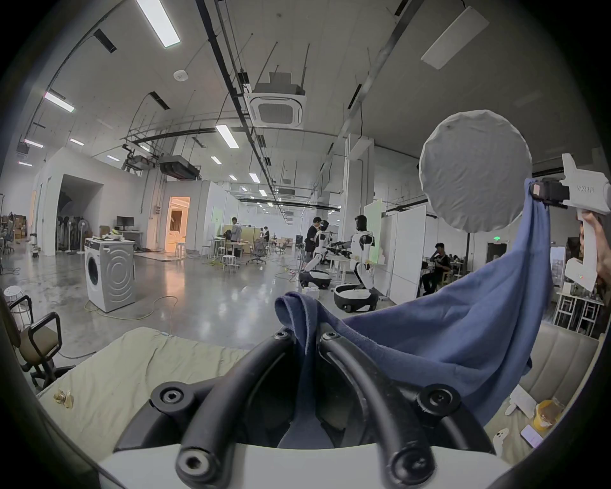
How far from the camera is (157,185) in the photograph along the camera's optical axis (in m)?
5.275

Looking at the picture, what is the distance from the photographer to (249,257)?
6.293 meters

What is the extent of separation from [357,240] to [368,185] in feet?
13.042

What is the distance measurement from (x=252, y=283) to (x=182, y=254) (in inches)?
145.85

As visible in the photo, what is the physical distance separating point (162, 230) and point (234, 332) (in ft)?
20.871

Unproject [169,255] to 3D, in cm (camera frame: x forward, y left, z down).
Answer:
(515.2, 472.4, 35.4)

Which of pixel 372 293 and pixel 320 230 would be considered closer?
pixel 372 293

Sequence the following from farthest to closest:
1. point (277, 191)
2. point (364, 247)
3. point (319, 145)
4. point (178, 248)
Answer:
point (277, 191) > point (319, 145) > point (178, 248) > point (364, 247)

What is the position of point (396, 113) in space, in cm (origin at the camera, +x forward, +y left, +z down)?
(402.1, -268.7, -393.7)

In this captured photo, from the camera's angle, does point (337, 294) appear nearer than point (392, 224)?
Yes

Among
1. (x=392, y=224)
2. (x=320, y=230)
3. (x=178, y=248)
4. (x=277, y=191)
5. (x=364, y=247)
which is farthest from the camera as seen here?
(x=277, y=191)

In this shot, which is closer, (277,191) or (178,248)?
(178,248)

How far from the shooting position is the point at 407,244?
285.0 centimetres

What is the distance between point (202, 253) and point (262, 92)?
558.0 centimetres

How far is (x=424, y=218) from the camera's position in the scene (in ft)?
7.623

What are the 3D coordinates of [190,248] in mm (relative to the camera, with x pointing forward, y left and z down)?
(5886, 4280, 107)

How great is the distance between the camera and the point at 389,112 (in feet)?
13.433

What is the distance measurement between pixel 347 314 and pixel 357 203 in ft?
14.105

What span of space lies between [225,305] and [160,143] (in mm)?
6884

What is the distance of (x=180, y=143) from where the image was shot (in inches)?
206.79

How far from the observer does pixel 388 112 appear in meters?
4.084

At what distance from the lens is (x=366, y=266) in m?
2.862

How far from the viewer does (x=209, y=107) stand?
4117 mm
